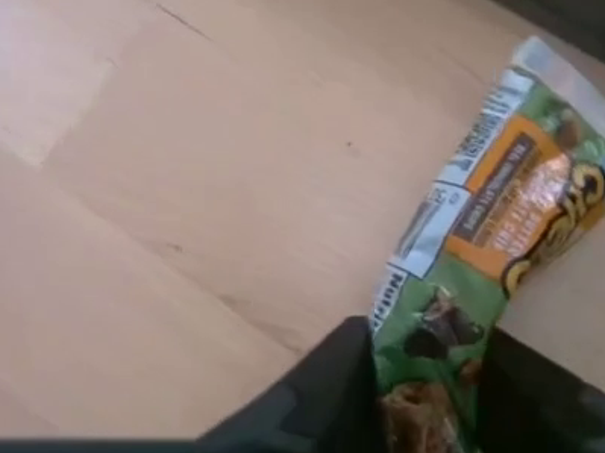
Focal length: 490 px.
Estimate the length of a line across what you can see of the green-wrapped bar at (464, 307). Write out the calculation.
True size ≈ 8.8 cm
Edge pixels: (376, 452), (597, 91)
Size in the image = √((597 − 376)² + (452 − 91)²) = 423 px
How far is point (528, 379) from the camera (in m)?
0.08
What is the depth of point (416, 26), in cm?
12.4
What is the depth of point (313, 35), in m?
0.13
